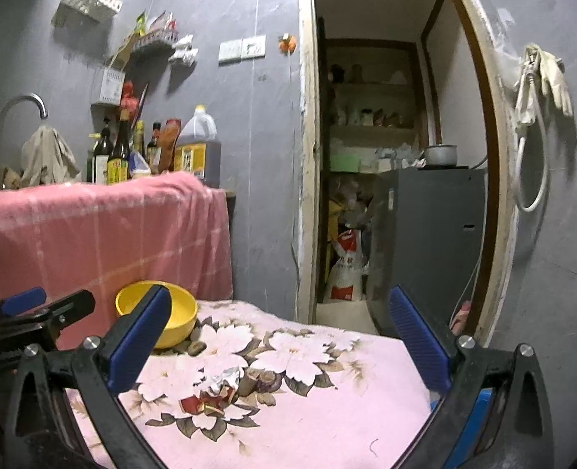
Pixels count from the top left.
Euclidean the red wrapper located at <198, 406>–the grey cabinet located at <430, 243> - 1.101 meters.
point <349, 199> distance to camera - 1.685 meters.
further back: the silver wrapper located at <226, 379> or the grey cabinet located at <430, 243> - The grey cabinet.
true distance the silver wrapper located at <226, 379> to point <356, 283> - 1.483 meters.
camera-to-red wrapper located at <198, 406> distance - 0.228 meters.
